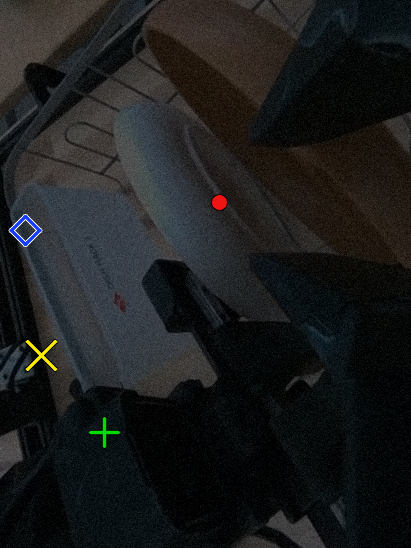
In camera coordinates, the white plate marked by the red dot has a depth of 8.6in.
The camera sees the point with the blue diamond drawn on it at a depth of 13.5in.
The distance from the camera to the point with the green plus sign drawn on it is 5.5in.
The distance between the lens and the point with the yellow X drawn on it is 22.8in.
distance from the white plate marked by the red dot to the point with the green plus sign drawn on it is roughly 5.2in
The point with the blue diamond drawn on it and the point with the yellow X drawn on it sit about 11.7in from each other.
